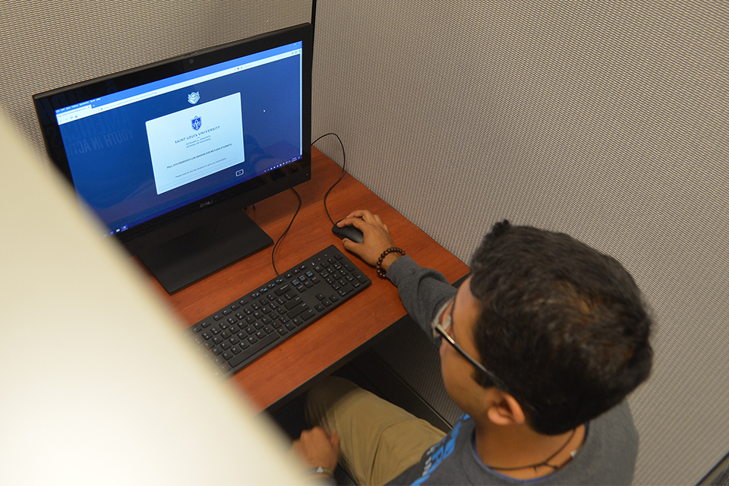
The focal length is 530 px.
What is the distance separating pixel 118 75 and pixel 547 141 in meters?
0.73

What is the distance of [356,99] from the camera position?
4.19 ft

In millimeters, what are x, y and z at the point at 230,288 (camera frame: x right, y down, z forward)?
(-272, 92, 1072)

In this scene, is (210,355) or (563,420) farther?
(210,355)

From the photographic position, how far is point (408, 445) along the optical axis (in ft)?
3.65

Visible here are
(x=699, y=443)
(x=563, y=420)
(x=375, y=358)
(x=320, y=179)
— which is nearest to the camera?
(x=563, y=420)

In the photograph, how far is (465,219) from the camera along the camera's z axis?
3.88ft

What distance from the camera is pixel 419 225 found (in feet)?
4.28

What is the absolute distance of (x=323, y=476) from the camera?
1.04m

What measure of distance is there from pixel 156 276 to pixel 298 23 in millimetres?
663

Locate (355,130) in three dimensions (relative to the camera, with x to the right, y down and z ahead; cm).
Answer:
(-2, -28, 133)

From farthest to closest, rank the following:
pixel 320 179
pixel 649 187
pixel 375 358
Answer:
pixel 375 358
pixel 320 179
pixel 649 187

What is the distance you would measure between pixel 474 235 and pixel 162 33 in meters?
0.76

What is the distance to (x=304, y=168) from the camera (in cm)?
121

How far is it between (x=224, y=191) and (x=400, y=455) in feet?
2.16

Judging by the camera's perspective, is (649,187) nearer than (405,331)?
Yes

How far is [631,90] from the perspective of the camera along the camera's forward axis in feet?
2.67

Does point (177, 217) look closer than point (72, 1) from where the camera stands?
No

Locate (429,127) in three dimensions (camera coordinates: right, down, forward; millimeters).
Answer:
(141, -249, 1146)

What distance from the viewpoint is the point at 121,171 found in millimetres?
910

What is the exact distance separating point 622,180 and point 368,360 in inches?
39.8

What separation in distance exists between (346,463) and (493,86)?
0.85 metres

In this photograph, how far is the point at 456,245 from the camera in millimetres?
1242
